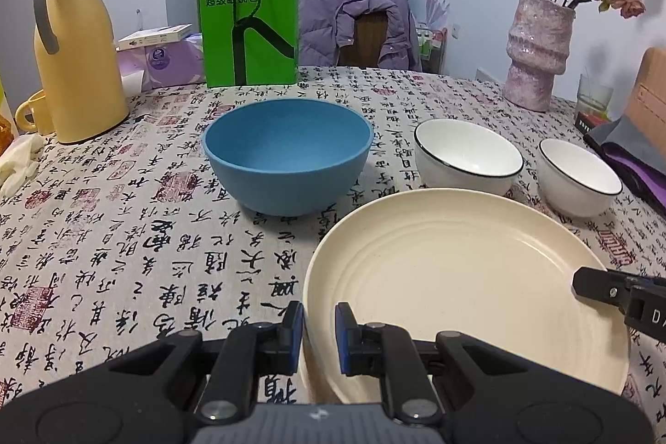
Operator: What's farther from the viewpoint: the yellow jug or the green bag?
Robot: The green bag
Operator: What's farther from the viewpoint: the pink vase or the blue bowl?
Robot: The pink vase
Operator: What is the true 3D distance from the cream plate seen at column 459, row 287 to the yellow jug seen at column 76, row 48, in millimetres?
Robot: About 570 millimetres
